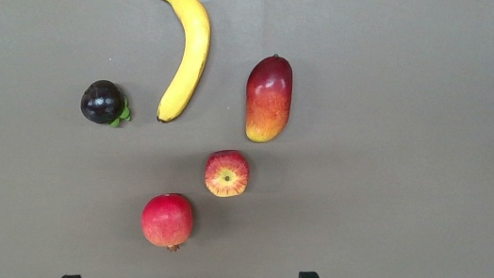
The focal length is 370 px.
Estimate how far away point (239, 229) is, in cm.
59.1
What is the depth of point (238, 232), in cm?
59.2
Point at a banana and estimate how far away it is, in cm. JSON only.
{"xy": [190, 12], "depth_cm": 49.5}
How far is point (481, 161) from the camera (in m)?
0.55
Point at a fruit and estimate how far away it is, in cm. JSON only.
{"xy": [271, 78], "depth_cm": 48.5}
